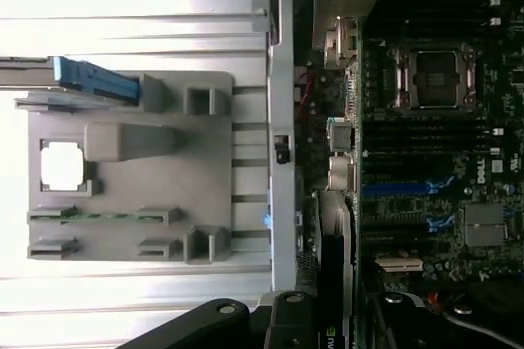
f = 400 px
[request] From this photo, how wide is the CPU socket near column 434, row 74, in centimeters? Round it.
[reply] Approximately 9 cm.
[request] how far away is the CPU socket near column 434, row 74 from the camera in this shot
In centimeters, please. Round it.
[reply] About 42 cm from the camera.
